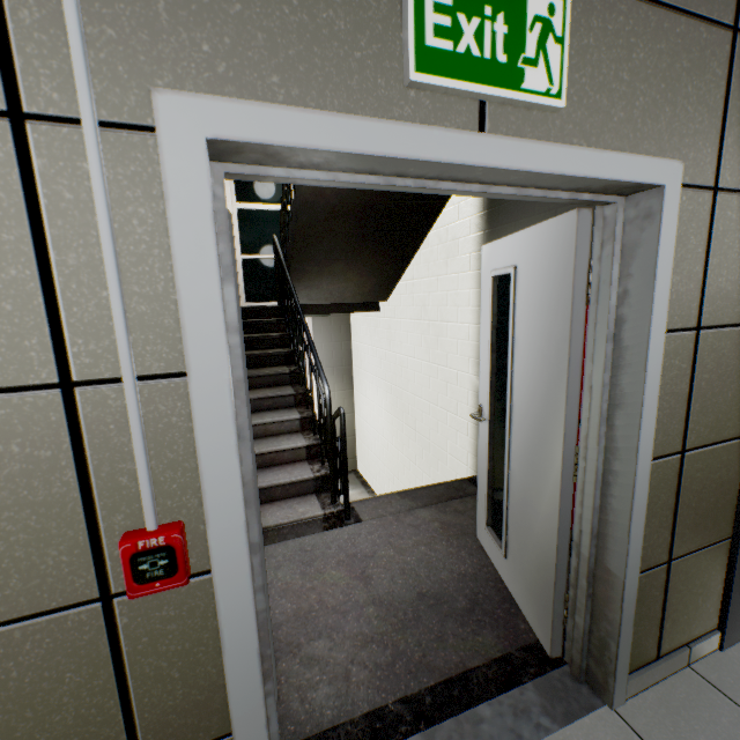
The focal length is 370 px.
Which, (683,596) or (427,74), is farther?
(683,596)

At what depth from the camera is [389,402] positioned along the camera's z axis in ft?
19.2

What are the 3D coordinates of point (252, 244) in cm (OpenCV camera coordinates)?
(-213, -227, 671)

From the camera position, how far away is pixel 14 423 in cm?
74

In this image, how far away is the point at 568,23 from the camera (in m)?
0.99

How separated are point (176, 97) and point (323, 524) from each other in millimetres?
2776

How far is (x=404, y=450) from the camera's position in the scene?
17.9 ft

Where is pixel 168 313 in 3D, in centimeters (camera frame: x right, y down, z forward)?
(-44, -12, 80)

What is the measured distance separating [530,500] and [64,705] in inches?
74.0

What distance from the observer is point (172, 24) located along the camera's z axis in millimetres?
727

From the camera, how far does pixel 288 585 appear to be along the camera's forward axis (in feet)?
7.72

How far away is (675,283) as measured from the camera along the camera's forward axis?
1.34m

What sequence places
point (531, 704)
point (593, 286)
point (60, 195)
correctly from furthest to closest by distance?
point (531, 704) > point (593, 286) > point (60, 195)

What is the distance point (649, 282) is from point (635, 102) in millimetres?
563

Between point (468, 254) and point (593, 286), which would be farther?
point (468, 254)

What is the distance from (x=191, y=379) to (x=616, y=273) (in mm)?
1476

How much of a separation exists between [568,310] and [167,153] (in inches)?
57.9

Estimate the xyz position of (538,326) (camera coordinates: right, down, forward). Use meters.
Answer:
(0.80, -0.21, 1.77)

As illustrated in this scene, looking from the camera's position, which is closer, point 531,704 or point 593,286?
point 593,286

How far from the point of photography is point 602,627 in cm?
159

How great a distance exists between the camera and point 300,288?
187 inches

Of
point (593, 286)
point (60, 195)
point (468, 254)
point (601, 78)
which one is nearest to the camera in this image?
point (60, 195)

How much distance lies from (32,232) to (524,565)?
2399 millimetres
